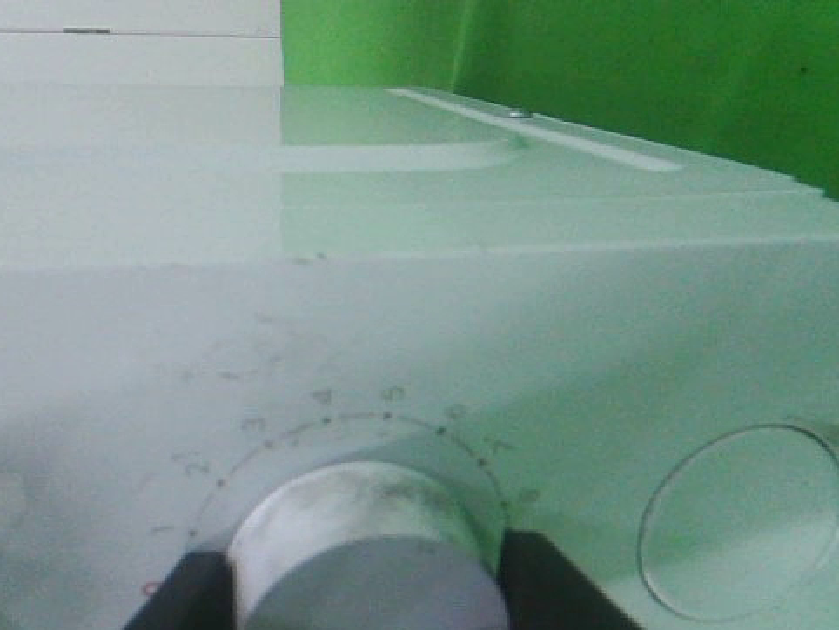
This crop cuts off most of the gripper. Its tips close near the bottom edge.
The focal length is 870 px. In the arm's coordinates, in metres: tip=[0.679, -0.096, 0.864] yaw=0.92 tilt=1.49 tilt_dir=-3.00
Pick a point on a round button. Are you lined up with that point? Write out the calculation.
Round button: at (742, 522)
Spot straight below the gripper: (344, 612)
Gap right in the picture ≈ 0.002 m
Gap up in the picture ≈ 0.014 m
Picture right, in the arm's axes = (cos(yaw), sin(yaw)) = (cos(0.92), sin(0.92)) = (0.606, 0.796)
Picture up, in the arm's axes = (-sin(yaw), cos(yaw)) = (-0.796, 0.606)
Move = gap right × picture right + gap up × picture up = 0.002 × (0.606, 0.796) + 0.014 × (-0.796, 0.606) = (-0.010, 0.010) m
New position = tip + move = (0.679, -0.096) + (-0.010, 0.010) = (0.669, -0.086) m
Distance to move = √((-0.010)² + 0.010²) = 0.014 m
Lined up (within 0.02 m)? 0.014 < 0.02, so yes
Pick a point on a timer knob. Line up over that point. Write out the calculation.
Timer knob: at (366, 599)
Spot straight below the gripper: (344, 612)
Gap right in the picture ≈ 0.016 m
Gap up in the picture ≈ -0.001 m
Picture right, in the arm's axes = (cos(yaw), sin(yaw)) = (cos(0.92), sin(0.92)) = (0.606, 0.796)
Picture up, in the arm's axes = (-sin(yaw), cos(yaw)) = (-0.796, 0.606)
Move = gap right × picture right + gap up × picture up = 0.016 × (0.606, 0.796) + (-0.001) × (-0.796, 0.606) = (0.010, 0.012) m
New position = tip + move = (0.679, -0.096) + (0.010, 0.012) = (0.689, -0.084) m
Distance to move = √(0.010² + 0.012²) = 0.016 m
Lined up already (within 0.02 m)? 0.016 < 0.02, so yes
